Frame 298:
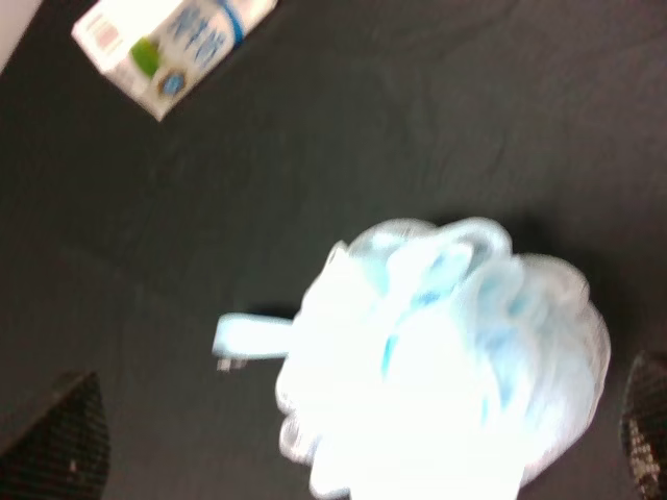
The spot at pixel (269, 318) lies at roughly 37.9cm from the camera.
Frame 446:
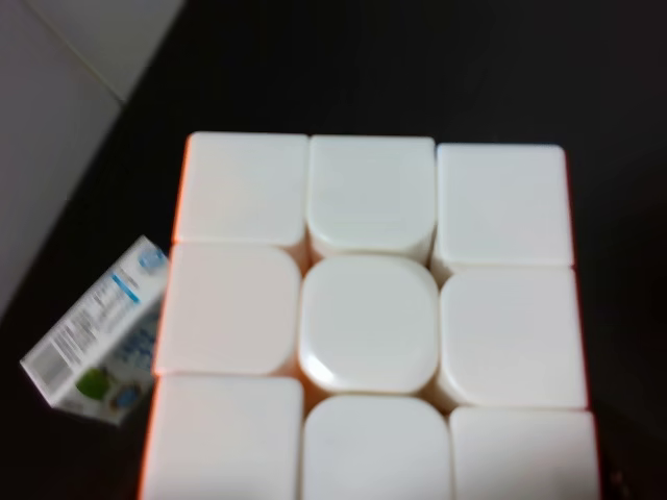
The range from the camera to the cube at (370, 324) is 8.1cm.
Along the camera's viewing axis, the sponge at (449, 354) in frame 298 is 25.0cm out.
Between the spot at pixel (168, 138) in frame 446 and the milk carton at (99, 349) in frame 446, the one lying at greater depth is the spot at pixel (168, 138) in frame 446.
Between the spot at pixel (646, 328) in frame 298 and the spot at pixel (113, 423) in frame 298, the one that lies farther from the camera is the spot at pixel (113, 423) in frame 298.
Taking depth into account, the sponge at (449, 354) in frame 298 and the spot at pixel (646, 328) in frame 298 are 14.0cm apart.
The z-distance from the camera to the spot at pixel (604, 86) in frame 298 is 36.1cm.
